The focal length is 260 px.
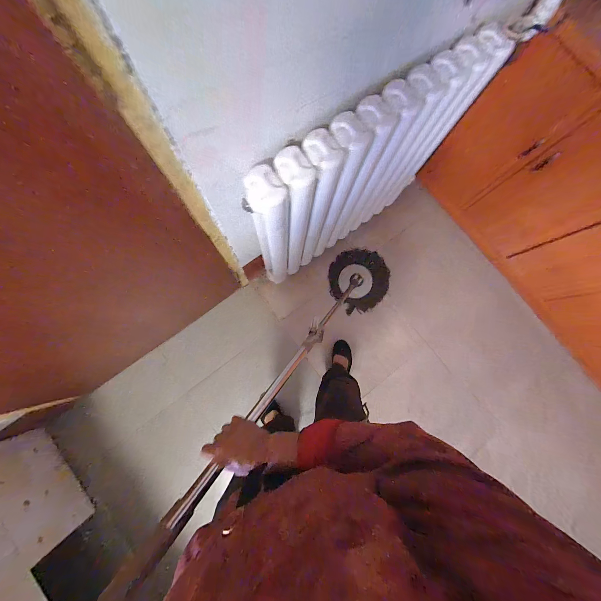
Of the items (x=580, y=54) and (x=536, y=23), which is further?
(x=580, y=54)

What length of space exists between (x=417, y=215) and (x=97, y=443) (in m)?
1.773

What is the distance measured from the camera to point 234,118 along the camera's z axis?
0.425 metres

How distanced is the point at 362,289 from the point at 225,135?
3.134 feet

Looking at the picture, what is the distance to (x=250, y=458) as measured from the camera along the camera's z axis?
42.9 centimetres

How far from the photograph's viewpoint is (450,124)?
80.5 cm

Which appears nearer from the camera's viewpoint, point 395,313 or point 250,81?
point 250,81

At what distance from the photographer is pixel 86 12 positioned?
222mm

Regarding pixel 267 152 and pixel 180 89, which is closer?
pixel 180 89

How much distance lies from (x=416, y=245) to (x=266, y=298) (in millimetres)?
802

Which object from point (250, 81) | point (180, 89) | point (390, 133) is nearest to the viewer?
point (180, 89)

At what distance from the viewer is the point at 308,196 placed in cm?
58.7

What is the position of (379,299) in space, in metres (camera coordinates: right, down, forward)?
(0.384, -0.006, 1.273)

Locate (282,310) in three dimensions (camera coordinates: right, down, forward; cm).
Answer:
(-8.6, 4.7, 127.5)

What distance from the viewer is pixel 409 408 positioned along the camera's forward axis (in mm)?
1168

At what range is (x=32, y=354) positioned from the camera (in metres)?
0.908

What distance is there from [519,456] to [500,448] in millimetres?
72

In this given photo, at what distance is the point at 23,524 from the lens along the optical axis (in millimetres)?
881

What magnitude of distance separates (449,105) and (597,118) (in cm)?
57.2

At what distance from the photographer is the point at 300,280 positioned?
126.4 cm

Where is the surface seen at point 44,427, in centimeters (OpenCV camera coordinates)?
(-98.1, 48.8, 100.2)

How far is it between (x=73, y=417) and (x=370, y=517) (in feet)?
4.224

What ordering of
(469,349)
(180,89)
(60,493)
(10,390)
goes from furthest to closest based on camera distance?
(469,349) → (60,493) → (10,390) → (180,89)
